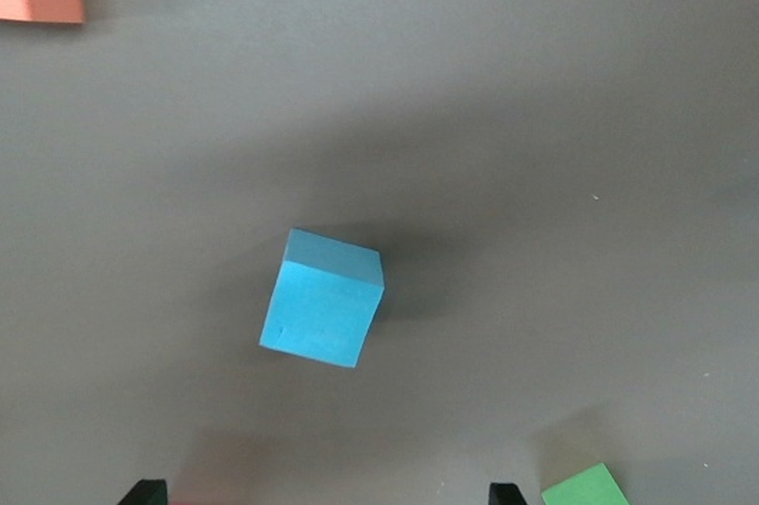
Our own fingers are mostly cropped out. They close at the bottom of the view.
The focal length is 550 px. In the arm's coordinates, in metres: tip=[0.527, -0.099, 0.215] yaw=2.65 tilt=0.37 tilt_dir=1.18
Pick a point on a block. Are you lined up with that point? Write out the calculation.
Block: pixel (321, 299)
Spot straight below the gripper: (335, 264)
Error right in the picture ≈ -0.008 m
Error up in the picture ≈ -0.017 m
Picture right, in the arm's axes = (cos(yaw), sin(yaw)) = (cos(2.65), sin(2.65)) = (-0.882, 0.472)
Picture up, in the arm's axes = (-sin(yaw), cos(yaw)) = (-0.472, -0.882)
Move = error right × picture right + error up × picture up = -0.008 × (-0.882, 0.472) + (-0.017) × (-0.472, -0.882) = (0.015, 0.011) m
New position = tip + move = (0.527, -0.099) + (0.015, 0.011) = (0.542, -0.088) m
Length of the move = √(0.015² + 0.011²) = 0.019 m
Lined up (within 0.02 m)? 0.019 < 0.02, so yes
